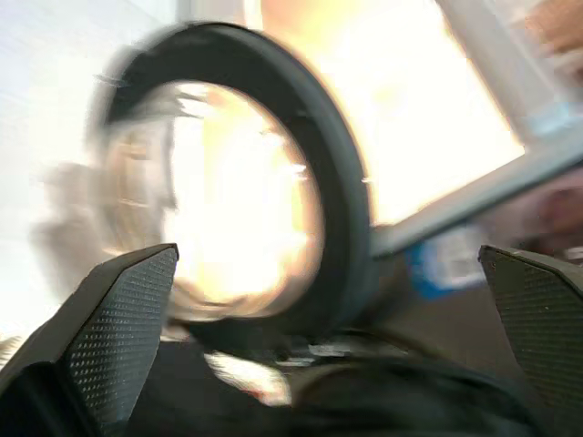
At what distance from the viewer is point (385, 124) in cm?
44.7

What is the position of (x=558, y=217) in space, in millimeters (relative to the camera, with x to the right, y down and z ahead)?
(233, -5, 306)

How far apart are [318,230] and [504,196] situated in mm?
173

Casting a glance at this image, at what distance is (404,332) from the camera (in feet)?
1.259

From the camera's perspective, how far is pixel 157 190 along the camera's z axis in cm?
42.3

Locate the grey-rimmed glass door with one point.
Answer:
(246, 192)

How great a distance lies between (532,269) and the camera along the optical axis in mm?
85

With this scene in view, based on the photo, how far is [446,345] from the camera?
345 millimetres

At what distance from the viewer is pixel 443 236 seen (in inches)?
14.39

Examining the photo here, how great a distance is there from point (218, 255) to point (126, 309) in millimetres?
343

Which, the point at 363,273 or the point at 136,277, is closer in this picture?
the point at 136,277

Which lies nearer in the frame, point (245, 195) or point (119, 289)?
point (119, 289)

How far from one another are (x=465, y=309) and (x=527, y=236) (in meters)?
0.088

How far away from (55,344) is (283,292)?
1.120 ft

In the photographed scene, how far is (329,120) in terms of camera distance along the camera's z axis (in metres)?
0.329

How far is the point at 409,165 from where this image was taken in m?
0.408

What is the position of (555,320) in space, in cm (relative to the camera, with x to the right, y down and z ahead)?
(5.9, 2.2, 7.8)
